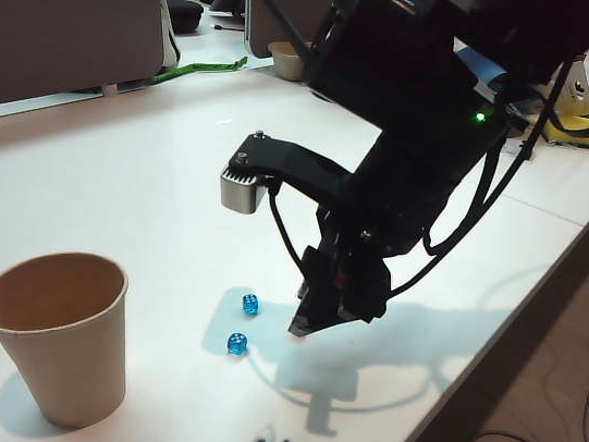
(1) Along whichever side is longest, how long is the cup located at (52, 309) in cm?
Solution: 10.4
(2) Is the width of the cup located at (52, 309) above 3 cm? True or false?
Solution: true
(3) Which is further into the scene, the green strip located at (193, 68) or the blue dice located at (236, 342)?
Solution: green strip
